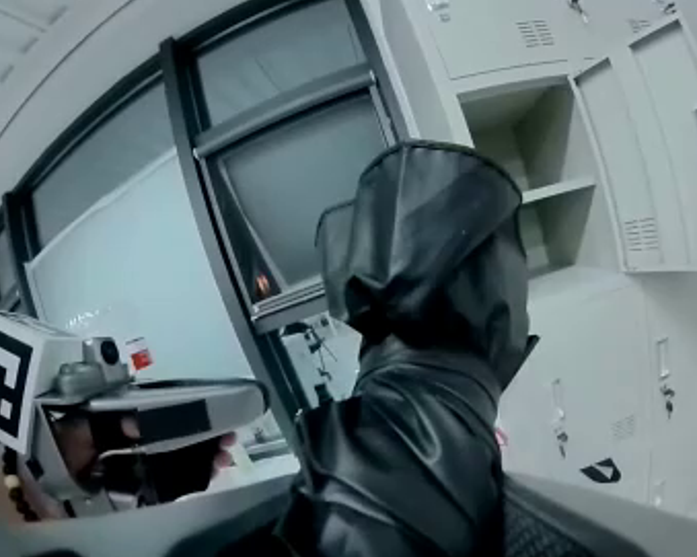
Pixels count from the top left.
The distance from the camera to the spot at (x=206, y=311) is 1439mm.
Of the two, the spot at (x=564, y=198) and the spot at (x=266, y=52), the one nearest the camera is the spot at (x=564, y=198).
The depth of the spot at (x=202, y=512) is 65mm.
